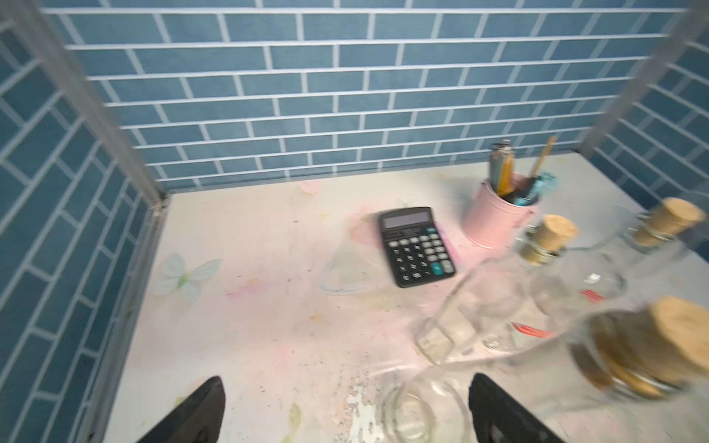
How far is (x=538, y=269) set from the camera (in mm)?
199

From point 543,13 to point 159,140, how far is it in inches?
30.24

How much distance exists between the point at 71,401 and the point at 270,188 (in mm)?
459

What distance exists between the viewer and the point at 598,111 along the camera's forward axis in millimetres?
650

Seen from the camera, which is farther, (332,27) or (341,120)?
(341,120)

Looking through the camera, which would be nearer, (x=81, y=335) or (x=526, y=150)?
(x=81, y=335)

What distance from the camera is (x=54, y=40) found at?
36.1cm

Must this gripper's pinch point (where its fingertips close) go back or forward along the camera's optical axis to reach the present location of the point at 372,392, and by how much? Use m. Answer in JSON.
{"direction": "forward", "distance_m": 0.265}

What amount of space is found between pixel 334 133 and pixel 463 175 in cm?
35.0

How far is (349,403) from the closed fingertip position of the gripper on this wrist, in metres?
0.308

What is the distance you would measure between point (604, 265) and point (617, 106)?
27.27 inches

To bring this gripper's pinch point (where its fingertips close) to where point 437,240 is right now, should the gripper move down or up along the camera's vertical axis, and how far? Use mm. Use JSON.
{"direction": "up", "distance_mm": 44}

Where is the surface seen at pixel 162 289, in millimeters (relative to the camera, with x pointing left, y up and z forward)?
(325, -86, 438)

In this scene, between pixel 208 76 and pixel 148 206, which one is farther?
pixel 148 206

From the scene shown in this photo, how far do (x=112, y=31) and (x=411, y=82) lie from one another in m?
0.500

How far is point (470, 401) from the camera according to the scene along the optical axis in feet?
0.295

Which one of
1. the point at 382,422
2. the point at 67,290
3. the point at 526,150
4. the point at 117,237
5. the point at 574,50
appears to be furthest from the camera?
the point at 526,150

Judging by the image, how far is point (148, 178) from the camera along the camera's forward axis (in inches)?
21.58

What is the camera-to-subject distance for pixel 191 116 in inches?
18.85

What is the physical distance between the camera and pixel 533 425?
0.065m

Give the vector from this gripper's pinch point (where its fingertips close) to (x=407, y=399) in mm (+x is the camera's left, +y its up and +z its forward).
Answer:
(-88, -168, 260)

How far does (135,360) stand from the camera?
37.2cm

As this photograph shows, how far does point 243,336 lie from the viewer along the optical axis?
39.8cm

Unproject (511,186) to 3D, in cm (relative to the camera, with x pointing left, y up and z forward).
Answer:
(-29.4, 8.3, 44.0)

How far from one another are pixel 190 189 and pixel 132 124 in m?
0.163

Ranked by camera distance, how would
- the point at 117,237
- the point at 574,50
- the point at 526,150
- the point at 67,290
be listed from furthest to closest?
1. the point at 526,150
2. the point at 574,50
3. the point at 117,237
4. the point at 67,290

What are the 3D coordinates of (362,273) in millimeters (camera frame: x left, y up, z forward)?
(-29, -65, 468)
